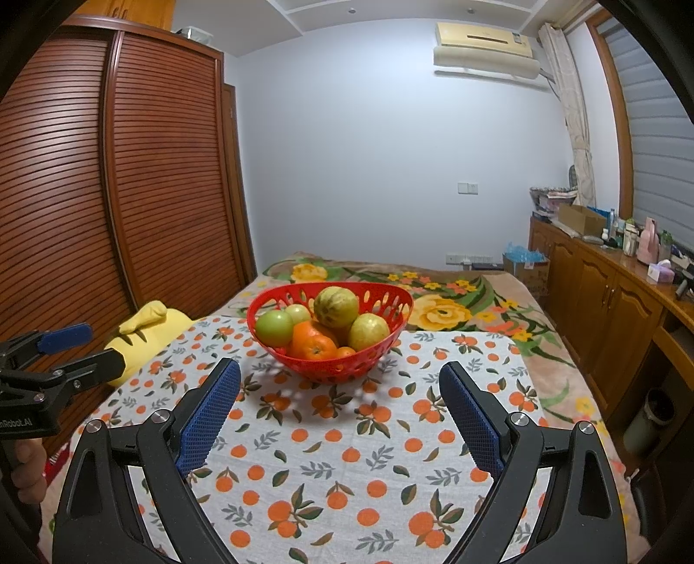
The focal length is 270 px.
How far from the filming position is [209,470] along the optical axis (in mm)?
234

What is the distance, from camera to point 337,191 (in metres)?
2.148

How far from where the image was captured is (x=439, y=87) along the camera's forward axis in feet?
5.108

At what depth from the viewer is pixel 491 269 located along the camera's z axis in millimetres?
1952

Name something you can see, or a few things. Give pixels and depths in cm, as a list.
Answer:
- flowered blanket (456,304): 109.3 cm

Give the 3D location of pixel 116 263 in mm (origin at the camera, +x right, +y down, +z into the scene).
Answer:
(-803, -86, 713)

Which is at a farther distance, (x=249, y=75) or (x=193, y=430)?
(x=249, y=75)

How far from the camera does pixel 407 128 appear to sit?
178.1 cm

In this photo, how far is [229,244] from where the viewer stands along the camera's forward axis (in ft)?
4.421

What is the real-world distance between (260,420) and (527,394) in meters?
0.372

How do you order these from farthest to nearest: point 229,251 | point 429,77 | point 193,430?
point 429,77 > point 229,251 > point 193,430

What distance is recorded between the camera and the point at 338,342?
39.1 centimetres

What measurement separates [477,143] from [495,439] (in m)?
2.257

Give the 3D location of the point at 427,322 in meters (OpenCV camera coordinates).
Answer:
(0.338, 0.134, 0.991)

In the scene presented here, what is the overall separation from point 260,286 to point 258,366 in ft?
3.139

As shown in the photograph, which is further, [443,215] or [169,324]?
[443,215]

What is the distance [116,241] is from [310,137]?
1.789m

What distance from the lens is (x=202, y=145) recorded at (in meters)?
1.045
